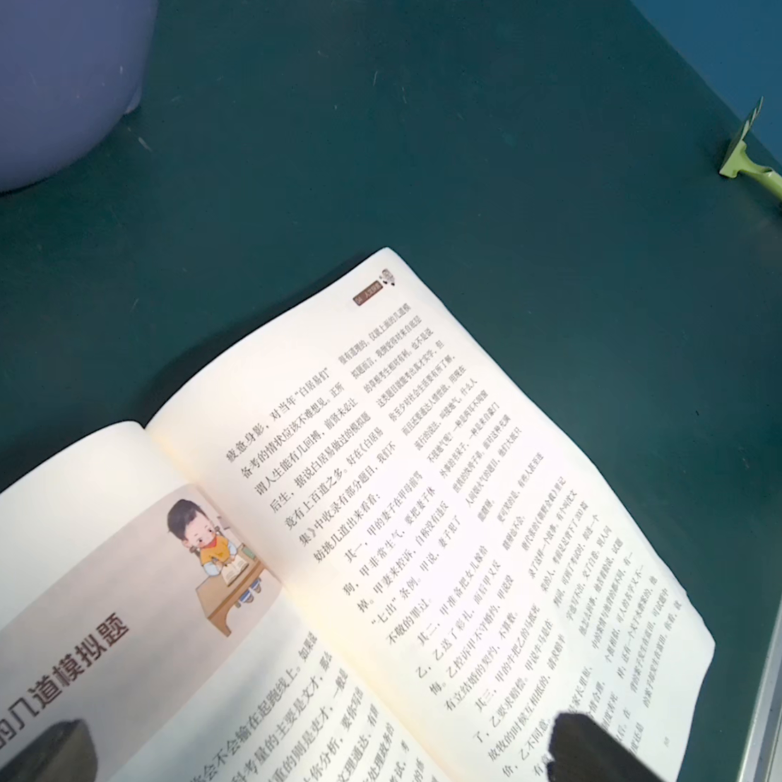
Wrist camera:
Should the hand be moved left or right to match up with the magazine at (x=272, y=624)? Left.
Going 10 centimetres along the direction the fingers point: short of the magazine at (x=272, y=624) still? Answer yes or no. no
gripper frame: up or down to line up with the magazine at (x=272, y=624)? Down.
